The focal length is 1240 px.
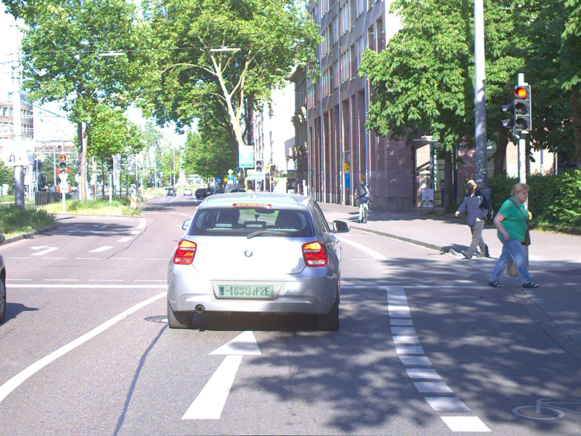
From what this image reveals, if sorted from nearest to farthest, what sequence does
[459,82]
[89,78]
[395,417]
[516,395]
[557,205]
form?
1. [395,417]
2. [516,395]
3. [557,205]
4. [459,82]
5. [89,78]

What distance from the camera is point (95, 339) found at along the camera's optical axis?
40.3 feet

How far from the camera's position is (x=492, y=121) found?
136 feet

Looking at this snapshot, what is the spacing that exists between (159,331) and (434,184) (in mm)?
61215

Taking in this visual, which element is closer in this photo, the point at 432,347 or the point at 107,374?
the point at 107,374

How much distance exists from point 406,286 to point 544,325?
5.35 meters

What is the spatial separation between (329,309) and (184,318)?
155 cm

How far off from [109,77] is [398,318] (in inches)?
2165

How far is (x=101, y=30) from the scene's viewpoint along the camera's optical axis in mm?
67196

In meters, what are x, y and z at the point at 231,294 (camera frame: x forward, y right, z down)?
(12.31, -0.59, 0.75)

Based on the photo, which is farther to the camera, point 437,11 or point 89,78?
point 89,78

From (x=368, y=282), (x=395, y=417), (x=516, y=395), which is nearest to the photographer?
(x=395, y=417)

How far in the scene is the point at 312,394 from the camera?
930 centimetres

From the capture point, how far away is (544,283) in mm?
18139

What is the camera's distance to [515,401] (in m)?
9.12

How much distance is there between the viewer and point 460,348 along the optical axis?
11.8 meters

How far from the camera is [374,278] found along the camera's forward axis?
20.6 meters

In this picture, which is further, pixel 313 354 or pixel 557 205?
pixel 557 205

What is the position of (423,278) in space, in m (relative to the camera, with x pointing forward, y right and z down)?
(20.50, 2.19, 0.99)

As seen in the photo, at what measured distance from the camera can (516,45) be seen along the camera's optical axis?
43753 mm

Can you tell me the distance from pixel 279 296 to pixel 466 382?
107 inches

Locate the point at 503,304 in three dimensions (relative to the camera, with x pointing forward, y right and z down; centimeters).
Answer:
(1617, 276, 111)

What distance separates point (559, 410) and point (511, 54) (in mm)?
36237
